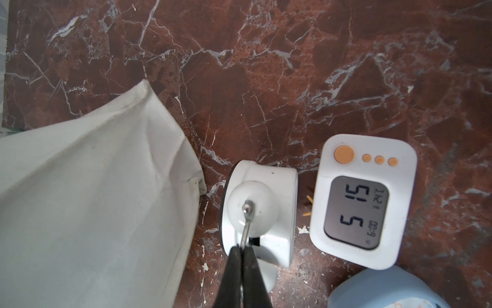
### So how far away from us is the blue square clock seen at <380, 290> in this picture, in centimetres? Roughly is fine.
14 centimetres.

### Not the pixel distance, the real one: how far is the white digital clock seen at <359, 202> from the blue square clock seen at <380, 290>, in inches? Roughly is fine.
3 inches.

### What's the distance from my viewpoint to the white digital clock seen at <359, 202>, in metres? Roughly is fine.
0.15 metres.

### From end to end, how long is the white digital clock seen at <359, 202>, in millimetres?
100 millimetres.

